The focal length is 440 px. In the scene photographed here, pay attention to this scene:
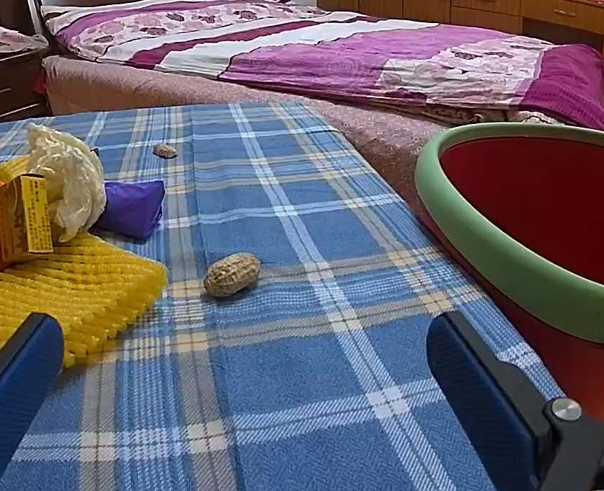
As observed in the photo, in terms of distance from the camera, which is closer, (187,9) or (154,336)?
(154,336)

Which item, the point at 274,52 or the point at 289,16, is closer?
the point at 274,52

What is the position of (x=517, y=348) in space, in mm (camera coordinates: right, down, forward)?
(97, 48, 178)

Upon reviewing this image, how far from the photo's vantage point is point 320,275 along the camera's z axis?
224mm

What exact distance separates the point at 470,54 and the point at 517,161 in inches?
38.32

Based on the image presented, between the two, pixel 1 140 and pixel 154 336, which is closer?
pixel 154 336

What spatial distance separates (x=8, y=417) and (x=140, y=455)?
0.226 feet

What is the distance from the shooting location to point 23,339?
86 millimetres

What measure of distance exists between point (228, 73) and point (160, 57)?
0.35 m

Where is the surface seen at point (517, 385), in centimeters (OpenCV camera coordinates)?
(4.5, 3.0, 8.2)

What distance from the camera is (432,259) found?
9.39 inches

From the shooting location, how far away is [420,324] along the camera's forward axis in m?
0.20

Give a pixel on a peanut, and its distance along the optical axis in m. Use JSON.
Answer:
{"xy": [233, 275], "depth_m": 0.202}

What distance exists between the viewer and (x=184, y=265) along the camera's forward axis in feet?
0.74

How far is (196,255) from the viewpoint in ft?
0.76

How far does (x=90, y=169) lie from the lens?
214 mm

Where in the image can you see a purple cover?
(314, 50)

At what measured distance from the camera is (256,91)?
0.95 meters

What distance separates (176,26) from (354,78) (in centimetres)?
125.7
